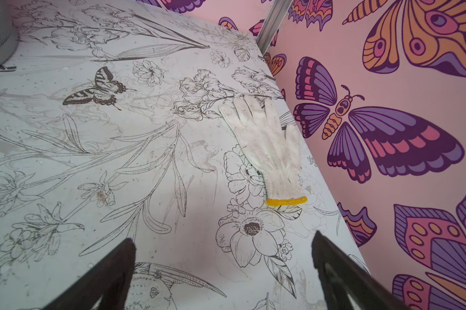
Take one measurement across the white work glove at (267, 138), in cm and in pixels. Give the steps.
Physical size ≈ 21.7 cm
Endpoints: (245, 95), (301, 203)
Size in pixels = √((301 - 245)² + (203 - 95)²) = 122 px
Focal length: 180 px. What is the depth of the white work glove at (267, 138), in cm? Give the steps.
Depth = focal length · physical size / size in pixels = 180 · 21.7 / 122 = 32.0 cm
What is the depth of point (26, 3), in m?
0.307
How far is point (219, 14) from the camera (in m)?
0.499
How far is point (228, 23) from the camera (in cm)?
52.0
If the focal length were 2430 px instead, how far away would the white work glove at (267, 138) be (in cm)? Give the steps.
Depth = focal length · physical size / size in pixels = 2430 · 21.7 / 122 = 432.2 cm
